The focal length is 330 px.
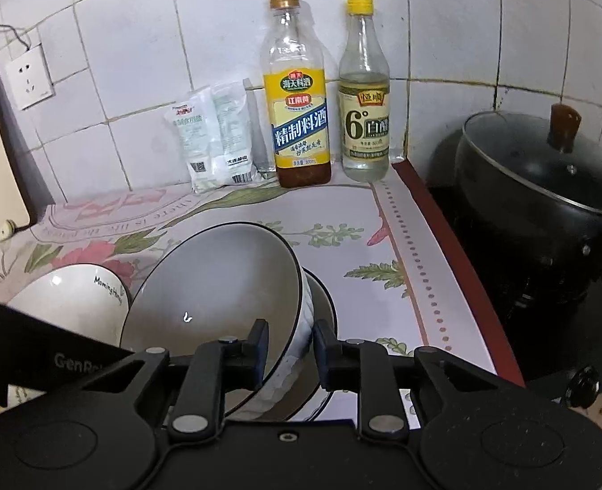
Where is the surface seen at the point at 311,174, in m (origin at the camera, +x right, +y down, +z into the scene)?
(0.014, -0.095, 0.442)

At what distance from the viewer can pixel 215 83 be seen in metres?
0.409

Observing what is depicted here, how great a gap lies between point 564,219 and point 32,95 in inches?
28.37

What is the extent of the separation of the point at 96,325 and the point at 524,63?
680 millimetres

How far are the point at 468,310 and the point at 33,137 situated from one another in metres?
0.687

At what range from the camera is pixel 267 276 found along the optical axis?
16.8cm

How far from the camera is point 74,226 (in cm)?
44.5

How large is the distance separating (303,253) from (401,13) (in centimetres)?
34.6

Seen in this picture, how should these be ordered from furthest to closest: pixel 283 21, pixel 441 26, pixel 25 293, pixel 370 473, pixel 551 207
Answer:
pixel 441 26, pixel 283 21, pixel 25 293, pixel 551 207, pixel 370 473

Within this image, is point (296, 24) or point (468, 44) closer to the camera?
point (296, 24)

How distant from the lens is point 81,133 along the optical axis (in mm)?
432

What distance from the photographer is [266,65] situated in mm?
363

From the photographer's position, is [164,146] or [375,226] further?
[164,146]

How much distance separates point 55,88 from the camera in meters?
0.372

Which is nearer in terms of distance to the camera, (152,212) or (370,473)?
(370,473)

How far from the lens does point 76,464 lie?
1.45 inches

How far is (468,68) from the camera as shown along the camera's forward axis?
1.296 ft

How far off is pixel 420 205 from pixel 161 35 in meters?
0.413

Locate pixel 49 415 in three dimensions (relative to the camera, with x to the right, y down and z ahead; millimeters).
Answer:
(-52, 35, 47)

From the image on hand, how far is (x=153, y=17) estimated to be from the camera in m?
0.335

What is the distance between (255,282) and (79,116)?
1.524 feet

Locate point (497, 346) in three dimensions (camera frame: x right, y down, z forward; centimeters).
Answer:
(17.0, 8.5, 23.9)

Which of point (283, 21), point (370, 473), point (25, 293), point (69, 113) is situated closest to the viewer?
point (370, 473)
